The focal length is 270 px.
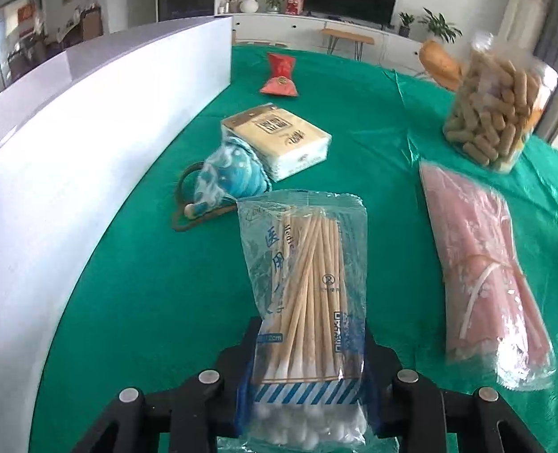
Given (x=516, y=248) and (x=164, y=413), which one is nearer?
(x=164, y=413)

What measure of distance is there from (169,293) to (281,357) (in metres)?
0.080

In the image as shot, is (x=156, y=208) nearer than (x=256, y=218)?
No

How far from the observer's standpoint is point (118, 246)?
158mm

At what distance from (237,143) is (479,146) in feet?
0.865

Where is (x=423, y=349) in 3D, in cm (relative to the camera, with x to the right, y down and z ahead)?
(7.6, 6.4, 12.1)

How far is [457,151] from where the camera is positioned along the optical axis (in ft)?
0.868

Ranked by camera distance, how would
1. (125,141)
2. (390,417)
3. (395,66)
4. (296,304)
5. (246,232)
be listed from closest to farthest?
(390,417)
(296,304)
(246,232)
(125,141)
(395,66)

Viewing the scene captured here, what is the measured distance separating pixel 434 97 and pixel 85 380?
0.561 meters

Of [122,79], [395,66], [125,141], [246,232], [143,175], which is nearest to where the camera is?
[246,232]

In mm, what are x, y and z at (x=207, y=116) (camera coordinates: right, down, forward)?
(-77, -117, 269)

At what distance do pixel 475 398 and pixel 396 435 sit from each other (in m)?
0.027

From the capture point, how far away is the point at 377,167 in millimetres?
222

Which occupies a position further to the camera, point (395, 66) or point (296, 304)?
point (395, 66)

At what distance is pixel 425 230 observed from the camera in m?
0.177

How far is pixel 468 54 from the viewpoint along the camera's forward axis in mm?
1808

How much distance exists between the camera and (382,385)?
0.225 ft

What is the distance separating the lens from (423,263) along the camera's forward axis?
0.158 meters

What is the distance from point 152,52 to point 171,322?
0.187 metres

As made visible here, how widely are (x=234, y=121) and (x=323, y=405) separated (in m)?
0.208

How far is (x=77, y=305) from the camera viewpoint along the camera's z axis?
0.128 meters

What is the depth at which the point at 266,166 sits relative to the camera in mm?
193

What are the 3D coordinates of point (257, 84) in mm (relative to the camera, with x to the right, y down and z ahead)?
(-32, -191, 335)
